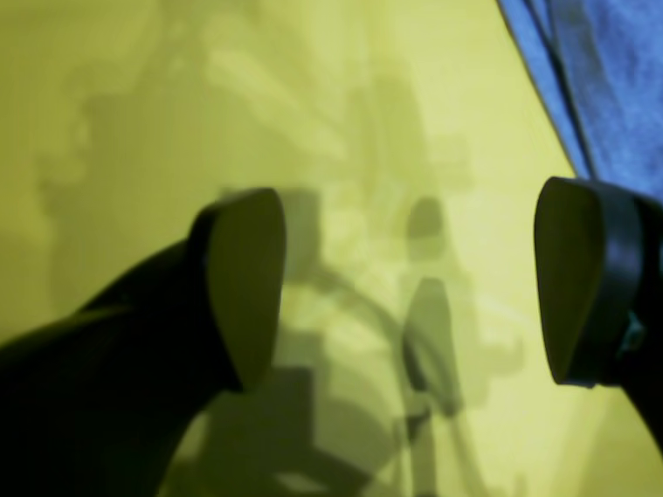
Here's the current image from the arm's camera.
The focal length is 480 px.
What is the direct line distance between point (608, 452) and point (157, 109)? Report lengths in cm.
It comes to 25.8 centimeters.

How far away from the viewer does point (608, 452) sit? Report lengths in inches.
Point (608, 452) sits about 7.6 inches away.

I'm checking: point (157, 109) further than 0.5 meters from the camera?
Nope.

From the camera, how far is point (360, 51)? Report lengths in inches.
8.9 inches from the camera.

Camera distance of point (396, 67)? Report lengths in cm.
I'd say 22.3 centimeters.

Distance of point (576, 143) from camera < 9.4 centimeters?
Nope.

